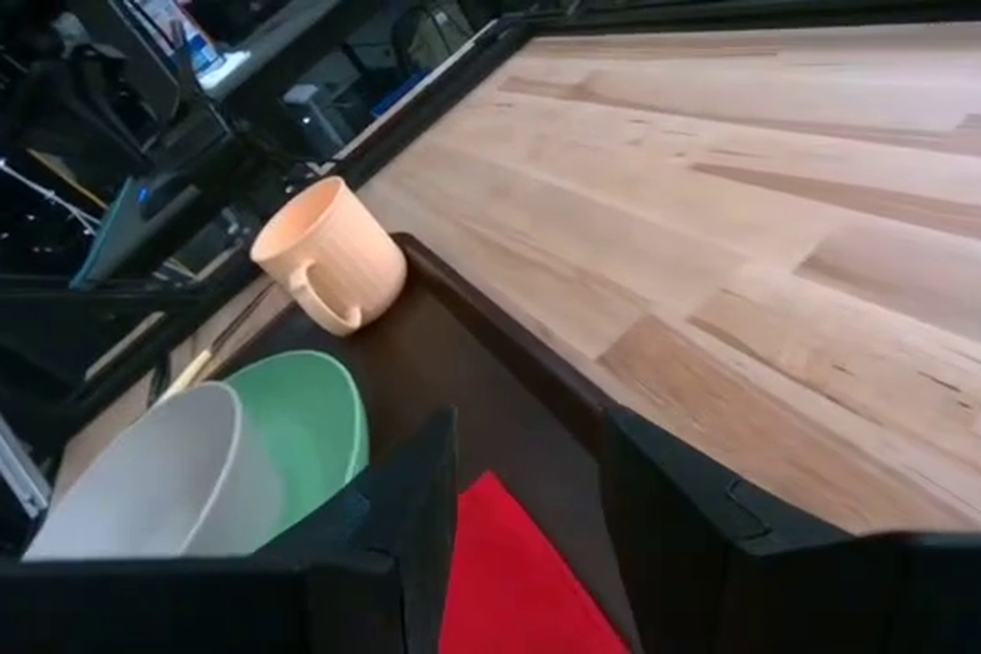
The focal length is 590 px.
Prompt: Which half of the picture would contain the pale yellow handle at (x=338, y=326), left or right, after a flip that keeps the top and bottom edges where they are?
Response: right

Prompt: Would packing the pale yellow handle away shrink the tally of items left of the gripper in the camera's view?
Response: yes

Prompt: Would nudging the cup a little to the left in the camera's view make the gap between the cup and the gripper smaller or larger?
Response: larger

